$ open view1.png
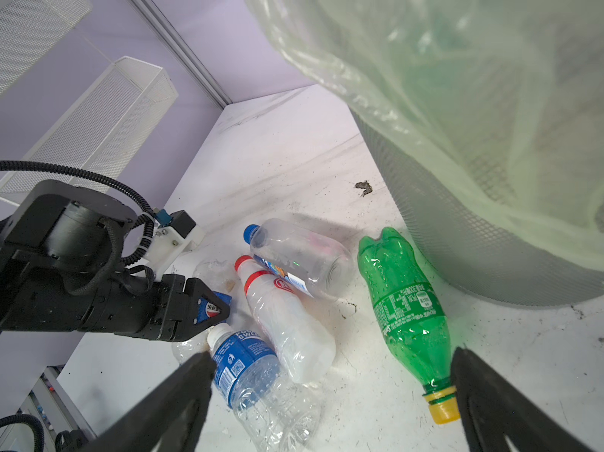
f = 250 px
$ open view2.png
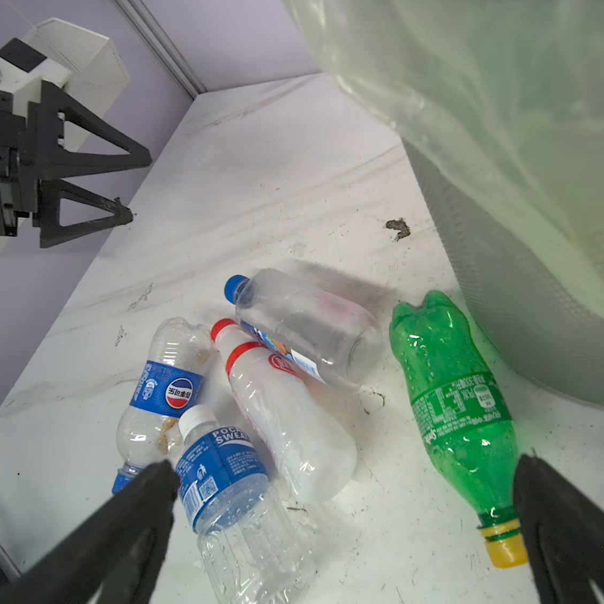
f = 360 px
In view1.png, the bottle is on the right.
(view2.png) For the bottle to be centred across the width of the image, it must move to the left.
